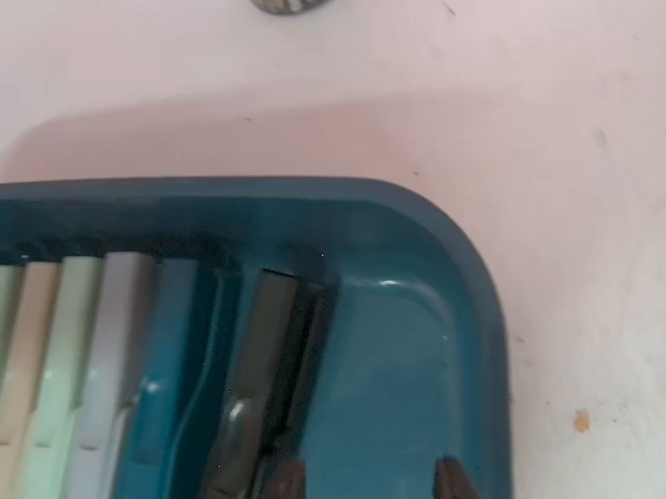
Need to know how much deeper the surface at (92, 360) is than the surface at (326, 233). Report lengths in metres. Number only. 0.035
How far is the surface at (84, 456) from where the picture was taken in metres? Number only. 0.227
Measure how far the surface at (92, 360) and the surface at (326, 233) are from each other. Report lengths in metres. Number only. 0.124
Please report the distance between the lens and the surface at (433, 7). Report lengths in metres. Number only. 0.239
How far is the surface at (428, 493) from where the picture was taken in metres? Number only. 0.203
